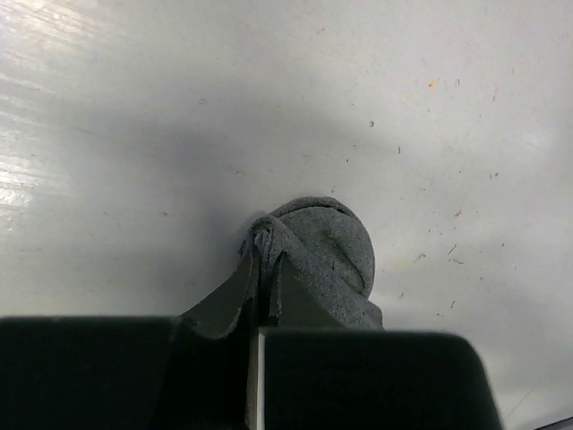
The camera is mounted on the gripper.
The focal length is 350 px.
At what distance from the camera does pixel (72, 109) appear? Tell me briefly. 0.120 m or so.
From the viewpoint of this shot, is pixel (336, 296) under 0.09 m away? nope
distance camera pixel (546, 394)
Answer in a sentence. I'd say 0.436 m.
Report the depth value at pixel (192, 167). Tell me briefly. 0.145 m.
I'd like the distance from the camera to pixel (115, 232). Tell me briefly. Around 0.140 m.
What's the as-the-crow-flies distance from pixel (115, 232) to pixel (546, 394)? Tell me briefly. Somewhere around 0.541 m.
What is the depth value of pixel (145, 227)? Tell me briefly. Estimated at 0.144 m.
